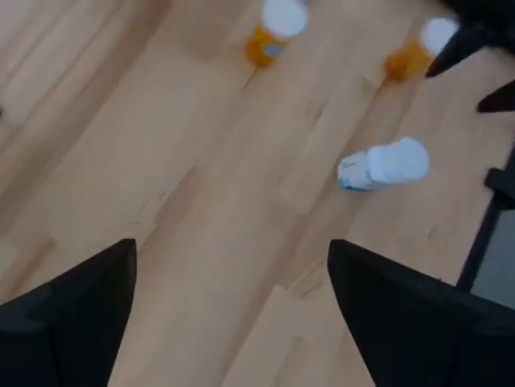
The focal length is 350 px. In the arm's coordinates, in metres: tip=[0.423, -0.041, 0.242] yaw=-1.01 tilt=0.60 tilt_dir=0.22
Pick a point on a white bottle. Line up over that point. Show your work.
White bottle: pixel (391, 165)
Spot straight below the gripper: (163, 267)
Gap right in the picture ≈ 0.200 m
Gap up in the picture ≈ 0.091 m
Picture right, in the arm's axes = (cos(yaw), sin(yaw)) = (cos(-1.01), sin(-1.01)) = (0.532, -0.847)
Picture up, in the arm's axes = (-sin(yaw), cos(yaw)) = (0.847, 0.532)
Move = gap right * picture right + gap up * picture up = 0.200 * (0.532, -0.847) + 0.091 * (0.847, 0.532) = (0.183, -0.121) m
New position = tip + move = (0.423, -0.041) + (0.183, -0.121) = (0.606, -0.162) m
Length of the move = sqrt(0.183^2 + (-0.121)^2) = 0.219 m
Lined up before moving (within 0.02 m)? 0.219 >= 0.02, so no
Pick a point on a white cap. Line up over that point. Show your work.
White cap: pixel (441, 28)
Spot straight below the gripper: (163, 267)
Gap right in the picture ≈ 0.285 m
Gap up in the picture ≈ 0.249 m
Picture right, in the arm's axes = (cos(yaw), sin(yaw)) = (cos(-1.01), sin(-1.01)) = (0.532, -0.847)
Picture up, in the arm's axes = (-sin(yaw), cos(yaw)) = (0.847, 0.532)
Move = gap right * picture right + gap up * picture up = 0.285 * (0.532, -0.847) + 0.249 * (0.847, 0.532) = (0.363, -0.109) m
New position = tip + move = (0.423, -0.041) + (0.363, -0.109) = (0.786, -0.150) m
Length of the move = sqrt(0.363^2 + (-0.109)^2) = 0.379 m
Lined up before moving (within 0.02 m)? 0.379 >= 0.02, so no
